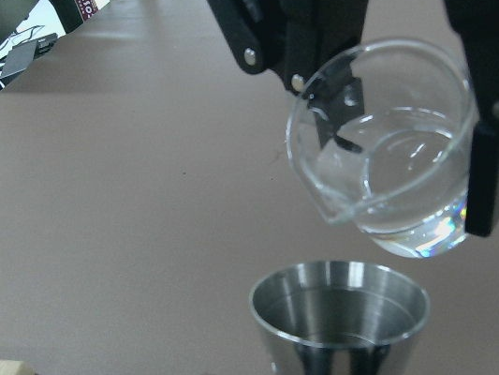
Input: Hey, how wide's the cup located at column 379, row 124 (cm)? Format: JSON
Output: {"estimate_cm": 5.3}
